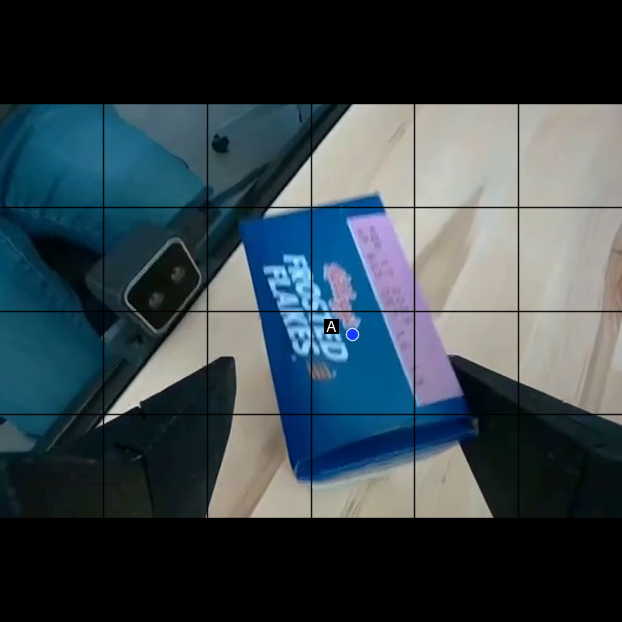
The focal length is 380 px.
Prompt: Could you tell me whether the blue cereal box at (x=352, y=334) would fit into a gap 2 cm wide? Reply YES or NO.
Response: NO

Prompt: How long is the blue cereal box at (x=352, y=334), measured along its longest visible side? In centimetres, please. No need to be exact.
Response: roughly 7 cm

